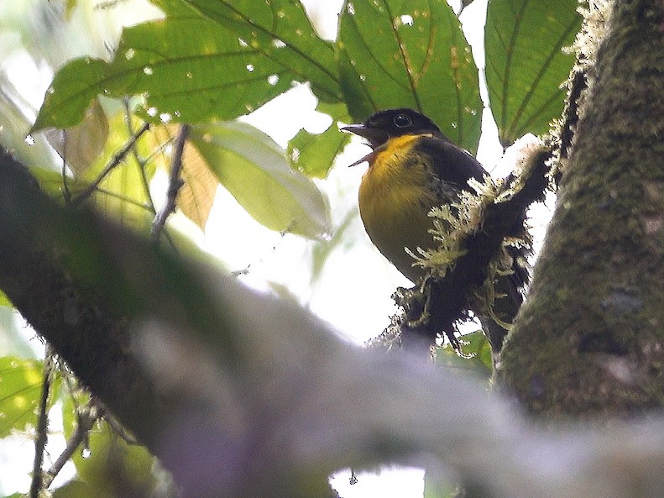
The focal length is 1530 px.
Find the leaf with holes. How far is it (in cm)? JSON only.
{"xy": [172, 71], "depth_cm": 91.4}
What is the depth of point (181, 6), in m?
0.920
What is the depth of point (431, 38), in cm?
93.2
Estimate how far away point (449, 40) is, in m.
0.934
